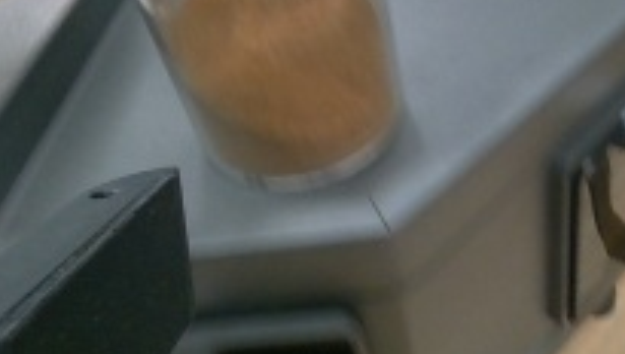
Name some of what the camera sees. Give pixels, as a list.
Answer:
- dark grey angular rack (513,13)

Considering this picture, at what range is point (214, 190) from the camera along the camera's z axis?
0.20 meters

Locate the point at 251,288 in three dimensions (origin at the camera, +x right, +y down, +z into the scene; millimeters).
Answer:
(-12, 24, 148)

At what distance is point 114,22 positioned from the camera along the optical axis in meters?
0.29

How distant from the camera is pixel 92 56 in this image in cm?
27.2

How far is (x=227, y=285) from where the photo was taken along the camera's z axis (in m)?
0.15

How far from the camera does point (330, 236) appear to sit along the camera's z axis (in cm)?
14.0

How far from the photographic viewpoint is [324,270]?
0.475 feet

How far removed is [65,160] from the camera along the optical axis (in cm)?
23.1

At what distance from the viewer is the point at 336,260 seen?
0.468ft

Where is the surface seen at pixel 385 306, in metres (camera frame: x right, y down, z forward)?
(0.017, 0.029, 0.149)
